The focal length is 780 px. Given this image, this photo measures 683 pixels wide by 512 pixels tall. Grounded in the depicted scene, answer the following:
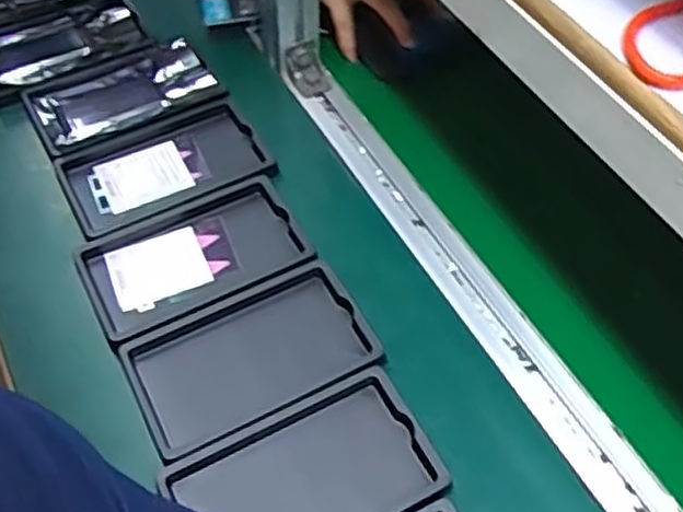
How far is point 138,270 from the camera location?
1.890 ft

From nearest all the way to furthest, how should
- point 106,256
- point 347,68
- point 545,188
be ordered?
point 106,256
point 545,188
point 347,68

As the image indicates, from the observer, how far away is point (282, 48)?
26.73 inches

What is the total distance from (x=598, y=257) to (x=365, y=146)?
22.1cm

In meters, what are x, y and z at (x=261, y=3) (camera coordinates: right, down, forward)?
(-0.075, -0.235, 0.718)

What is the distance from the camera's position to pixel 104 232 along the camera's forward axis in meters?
0.58

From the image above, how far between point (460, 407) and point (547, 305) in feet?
0.67

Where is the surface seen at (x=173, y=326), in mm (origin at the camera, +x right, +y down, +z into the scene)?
(-116, 49, 538)

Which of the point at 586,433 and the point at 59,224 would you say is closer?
the point at 586,433

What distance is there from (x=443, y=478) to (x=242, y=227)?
24.4 cm

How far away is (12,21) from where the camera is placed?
2.362 ft

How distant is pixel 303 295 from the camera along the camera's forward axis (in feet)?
1.84

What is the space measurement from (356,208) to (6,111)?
1.033ft

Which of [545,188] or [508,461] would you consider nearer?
[508,461]

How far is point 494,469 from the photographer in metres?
0.51

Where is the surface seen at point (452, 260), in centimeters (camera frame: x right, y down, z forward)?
(8.5, 0.4, 59.2)

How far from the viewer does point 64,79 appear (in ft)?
2.20

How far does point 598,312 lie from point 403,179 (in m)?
0.21

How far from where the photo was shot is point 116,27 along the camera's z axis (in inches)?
28.18

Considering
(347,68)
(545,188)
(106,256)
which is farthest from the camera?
(347,68)

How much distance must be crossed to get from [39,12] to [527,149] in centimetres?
46.2

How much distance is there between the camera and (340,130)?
0.67m

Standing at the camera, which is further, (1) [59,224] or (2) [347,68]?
(2) [347,68]
